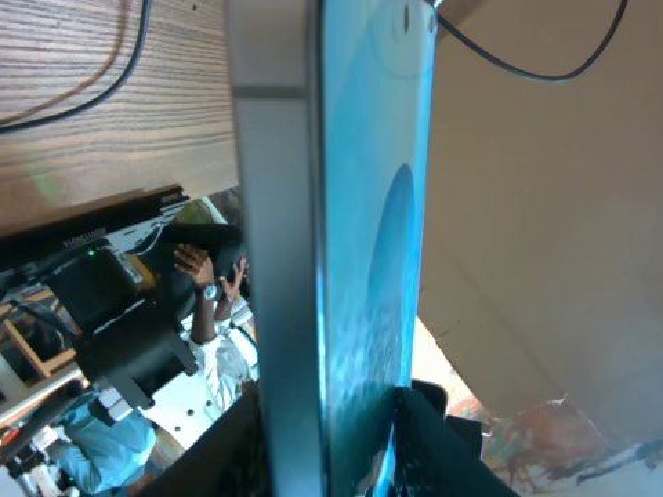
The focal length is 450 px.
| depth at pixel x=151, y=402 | 0.387 m |
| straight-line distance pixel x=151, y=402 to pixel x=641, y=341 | 0.745 m |
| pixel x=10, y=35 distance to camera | 0.201 m |
